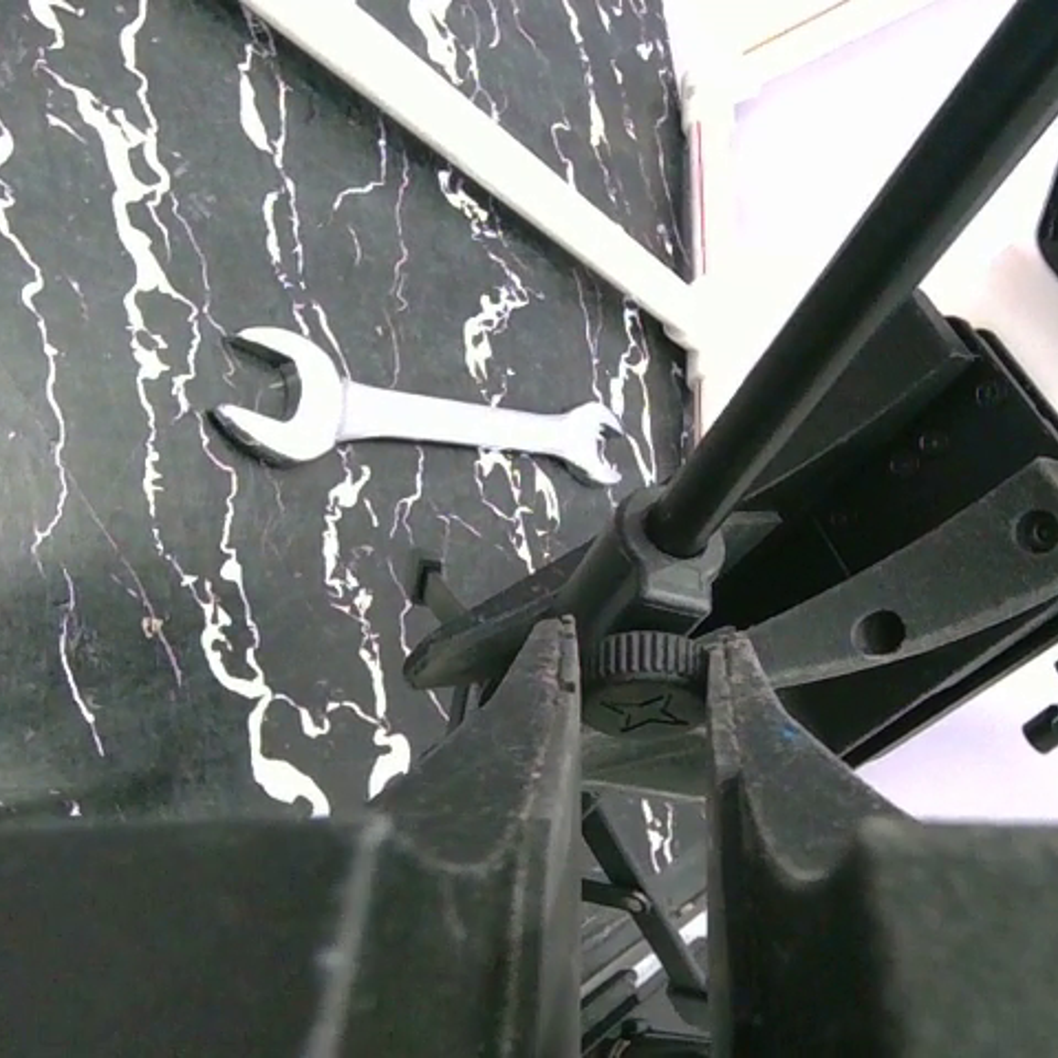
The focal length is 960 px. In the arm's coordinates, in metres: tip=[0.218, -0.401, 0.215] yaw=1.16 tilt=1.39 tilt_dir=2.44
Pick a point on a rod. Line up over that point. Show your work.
Rod: pixel (909, 243)
Going straight down, the gripper lands at: (22, 745)
Error right in the picture ≈ -0.024 m, after correcting for the viewing angle (in raw pixels, the point is right of the landing spot)
Error up in the picture ≈ 0.040 m
Picture right, in the arm's axes = (cos(yaw), sin(yaw)) = (cos(1.16), sin(1.16)) = (0.399, 0.917)
Picture up, in the arm's axes = (-sin(yaw), cos(yaw)) = (-0.917, 0.399)
Move = error right × picture right + error up × picture up = -0.024 × (0.399, 0.917) + 0.040 × (-0.917, 0.399) = (-0.046, -0.006) m
Goal = tip + move = (0.218, -0.401) + (-0.046, -0.006) = (0.172, -0.407) m
Length of the move = √((-0.046)² + (-0.006)²) = 0.046 m
Lined up to begin with (within 0.02 m)? 0.046 ≥ 0.02, so no
